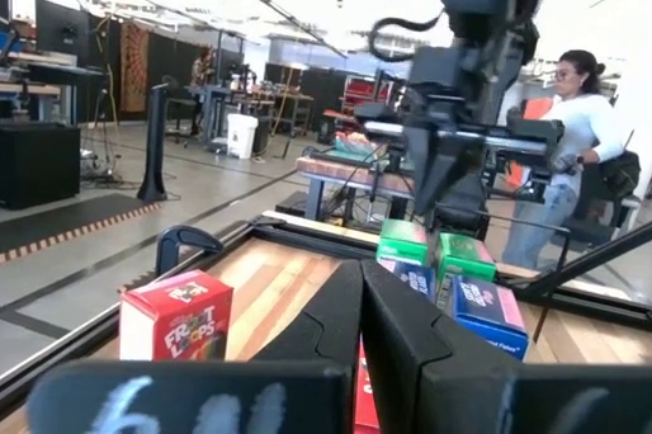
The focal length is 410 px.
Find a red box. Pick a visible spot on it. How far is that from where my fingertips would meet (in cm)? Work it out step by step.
Where the fingertips would meet: at (364, 281), depth ≈ 11.0 cm
Red box: at (175, 311), depth ≈ 29.0 cm
Forward = object depth - fingertip depth = 29.0 - 11.0 = 18.0 cm
Right of the fingertips ≈ -11.7 cm
Down from the fingertips ≈ 5.3 cm
Distance = sqrt(forward^2 + right^2 + down^2) = sqrt(18.0^2 + (-11.7)^2 + 5.3^2) = 22.1 cm
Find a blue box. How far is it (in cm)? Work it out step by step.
Position in the image: (482, 305)
Edge pixels: (453, 292), (524, 329)
Span in pixels = sqrt((524 - 453)^2 + (329 - 292)^2) = 80 px
Real span ≈ 4.7 cm
Distance = focal length * real span / span in pixels = 410 * 4.7 / 80 = 24.1 cm
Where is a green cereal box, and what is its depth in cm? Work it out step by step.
Position in the image: (404, 236)
Edge pixels: (379, 240), (427, 243)
Span in pixels = sqrt((427 - 379)^2 + (243 - 240)^2) = 48 px
Real span ≈ 4.3 cm
Distance = focal length * real span / span in pixels = 410 * 4.3 / 48 = 36.7 cm
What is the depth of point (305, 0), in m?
5.11
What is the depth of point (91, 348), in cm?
40.6
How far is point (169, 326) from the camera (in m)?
0.29
